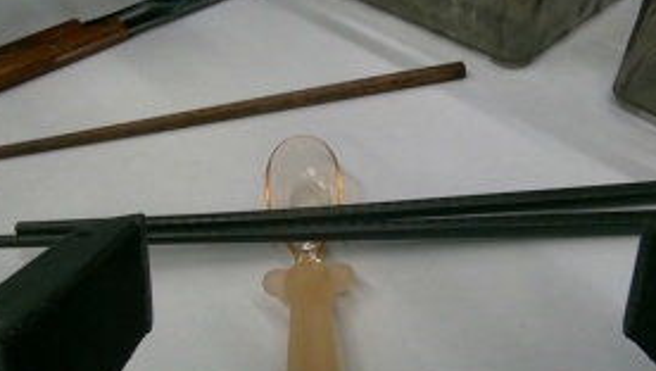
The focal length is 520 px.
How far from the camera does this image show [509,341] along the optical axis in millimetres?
142

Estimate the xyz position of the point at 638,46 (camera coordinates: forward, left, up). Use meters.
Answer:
(0.187, -0.113, 0.051)

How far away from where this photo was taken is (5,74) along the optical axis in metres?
0.26

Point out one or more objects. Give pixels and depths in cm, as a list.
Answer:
- pale orange plastic spoon [310, 303]: 14.8 cm

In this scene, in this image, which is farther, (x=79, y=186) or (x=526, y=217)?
(x=79, y=186)

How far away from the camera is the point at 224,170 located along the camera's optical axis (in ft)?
0.67

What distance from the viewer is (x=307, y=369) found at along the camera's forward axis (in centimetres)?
13.1

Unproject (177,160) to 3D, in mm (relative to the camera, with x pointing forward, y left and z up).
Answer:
(212, 62, 10)

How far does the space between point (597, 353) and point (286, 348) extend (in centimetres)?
8.6

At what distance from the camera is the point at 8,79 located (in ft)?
0.86

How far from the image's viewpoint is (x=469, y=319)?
0.15 meters

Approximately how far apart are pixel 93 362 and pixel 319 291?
0.275 ft

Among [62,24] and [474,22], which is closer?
[474,22]

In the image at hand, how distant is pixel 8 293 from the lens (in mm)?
65

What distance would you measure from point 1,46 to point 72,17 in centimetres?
4.9

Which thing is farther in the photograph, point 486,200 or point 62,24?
point 62,24

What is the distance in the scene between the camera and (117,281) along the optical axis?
0.254 feet

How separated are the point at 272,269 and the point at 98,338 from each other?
8.9 centimetres
